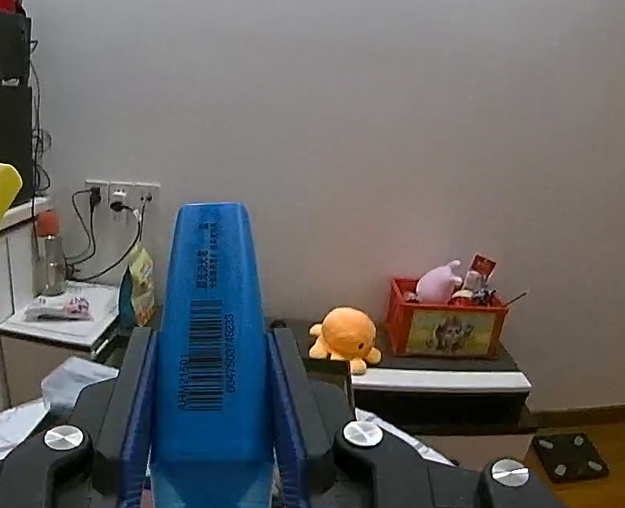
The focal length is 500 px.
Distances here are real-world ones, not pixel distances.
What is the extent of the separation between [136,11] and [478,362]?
1.43 metres

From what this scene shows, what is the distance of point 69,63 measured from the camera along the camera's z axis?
1328 mm

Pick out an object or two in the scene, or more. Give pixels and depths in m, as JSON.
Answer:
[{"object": "orange plush", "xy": [346, 331], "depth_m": 1.263}, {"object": "blue highlighter", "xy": [209, 353], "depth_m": 0.107}, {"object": "red toy crate", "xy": [447, 325], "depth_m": 1.352}, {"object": "low dark cabinet", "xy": [445, 377], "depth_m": 1.261}]

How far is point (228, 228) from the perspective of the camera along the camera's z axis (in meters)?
0.13

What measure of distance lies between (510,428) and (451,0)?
1219 mm

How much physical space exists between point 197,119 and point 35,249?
632 millimetres

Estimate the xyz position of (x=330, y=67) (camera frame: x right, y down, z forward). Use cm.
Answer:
(6.6, -53.0, 136.6)

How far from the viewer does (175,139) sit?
1408mm

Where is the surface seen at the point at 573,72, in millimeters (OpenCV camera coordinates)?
(879, -553, 1385)

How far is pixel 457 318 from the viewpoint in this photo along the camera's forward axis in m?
1.35

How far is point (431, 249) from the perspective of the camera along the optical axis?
4.986 ft

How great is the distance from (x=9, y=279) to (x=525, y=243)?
1575 millimetres

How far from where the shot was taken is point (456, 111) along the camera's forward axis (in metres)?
1.41

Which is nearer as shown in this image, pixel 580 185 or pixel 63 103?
pixel 63 103

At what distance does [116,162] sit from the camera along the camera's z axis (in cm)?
142.1

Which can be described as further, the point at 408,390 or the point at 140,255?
the point at 140,255

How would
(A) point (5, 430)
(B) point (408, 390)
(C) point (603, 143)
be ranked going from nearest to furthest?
(A) point (5, 430), (B) point (408, 390), (C) point (603, 143)

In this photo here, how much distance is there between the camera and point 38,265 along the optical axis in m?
1.35
